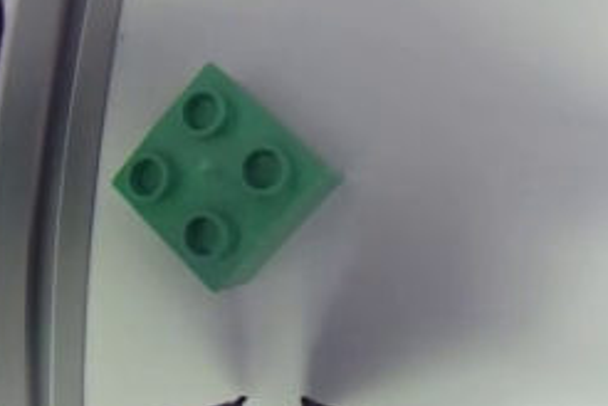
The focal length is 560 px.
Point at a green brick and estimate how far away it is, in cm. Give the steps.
Pixel: (223, 174)
Edges: (164, 241), (276, 119)
Apparent size = sqrt((276 - 164)^2 + (241 - 119)^2) = 166 px
Real size ≈ 3.2 cm
Distance = focal length * real size / apparent size = 560 * 3.2 / 166 = 10.8 cm
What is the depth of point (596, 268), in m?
0.10
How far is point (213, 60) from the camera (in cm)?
12.1
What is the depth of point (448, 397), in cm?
11.3
